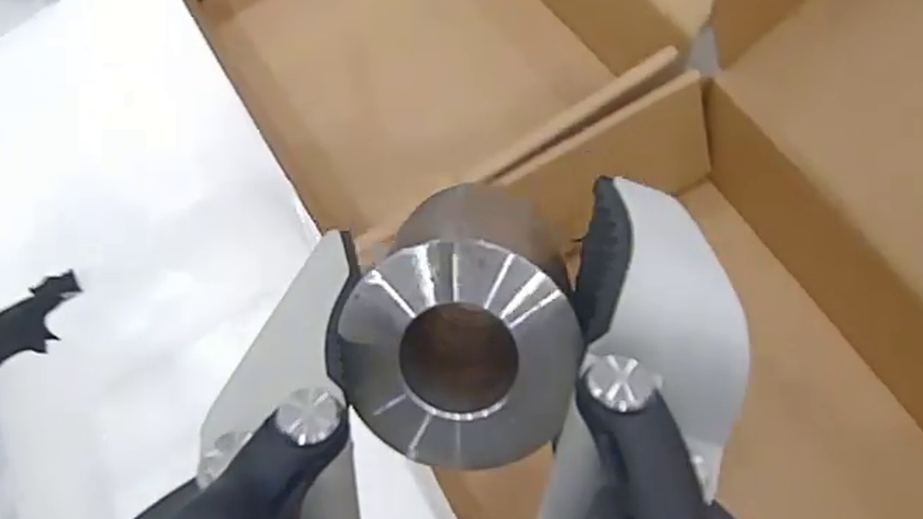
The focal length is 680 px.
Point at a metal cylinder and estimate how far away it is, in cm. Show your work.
Pixel: (458, 340)
Opposite edges: (341, 357), (571, 305)
Size in pixels = sqrt((571 - 341)^2 + (357 - 305)^2) = 236 px
Real size: about 3.6 cm
Depth = focal length * real size / size in pixels = 680 * 3.6 / 236 = 10.4 cm
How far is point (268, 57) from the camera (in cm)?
48.9
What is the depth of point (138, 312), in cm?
43.0
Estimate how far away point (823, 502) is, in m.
0.301
